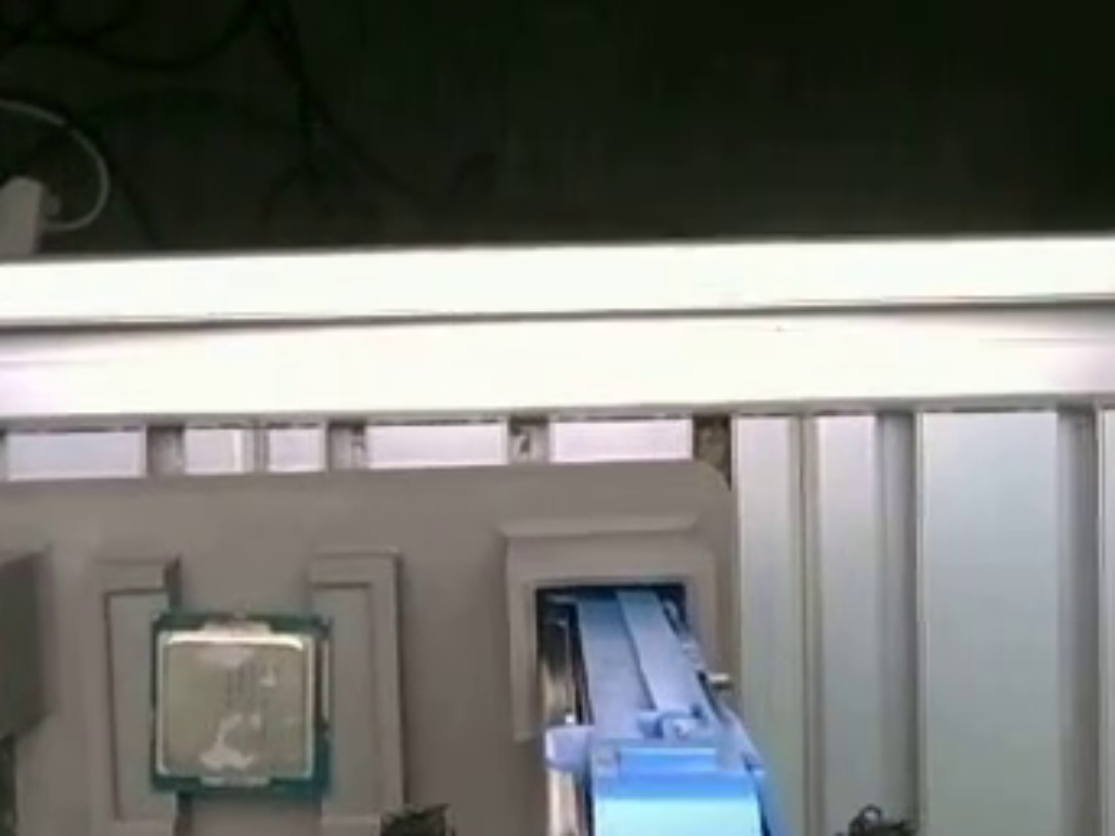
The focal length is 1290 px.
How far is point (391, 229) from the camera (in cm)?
109.9
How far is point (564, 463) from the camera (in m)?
0.275
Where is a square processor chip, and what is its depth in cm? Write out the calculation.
Position in the image: (235, 678)
Endpoints: (238, 616), (238, 788)
Span in pixels = 788 - 616 = 172 px
True span ≈ 3.5 cm
Depth = focal length × true span / span in pixels = 1290 × 3.5 / 172 = 26.2 cm
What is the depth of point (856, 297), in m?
0.279
